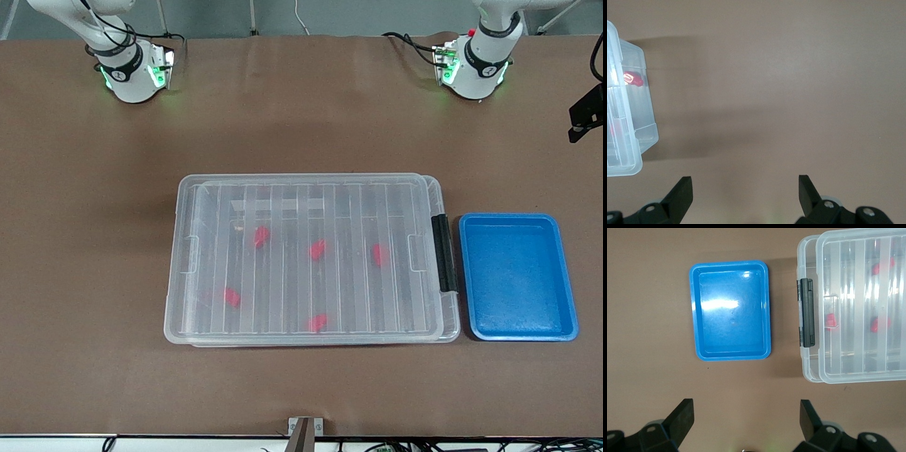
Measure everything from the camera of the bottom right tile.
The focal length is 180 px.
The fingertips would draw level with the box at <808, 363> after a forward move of 31.7 cm.
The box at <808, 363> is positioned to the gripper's right.
